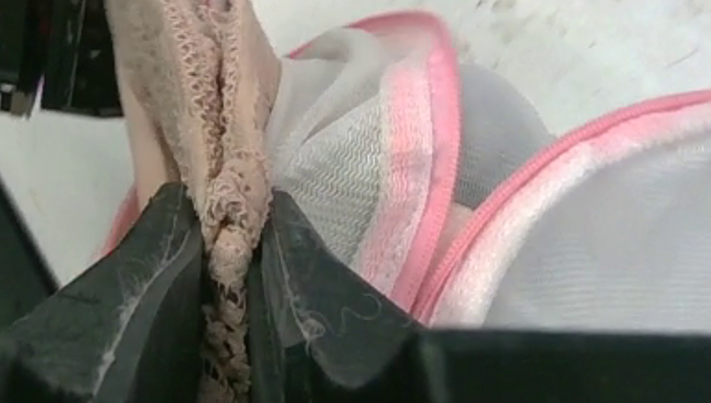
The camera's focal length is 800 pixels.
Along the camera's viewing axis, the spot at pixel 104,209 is forty centimetres out.
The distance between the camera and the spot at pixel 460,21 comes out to forty centimetres.
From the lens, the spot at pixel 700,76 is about thirty-seven centimetres away.
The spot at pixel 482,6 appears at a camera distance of forty centimetres.
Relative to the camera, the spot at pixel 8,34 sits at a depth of twenty-three centimetres.
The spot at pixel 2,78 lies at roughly twenty-four centimetres from the camera.
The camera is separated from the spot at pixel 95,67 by twenty-six centimetres.
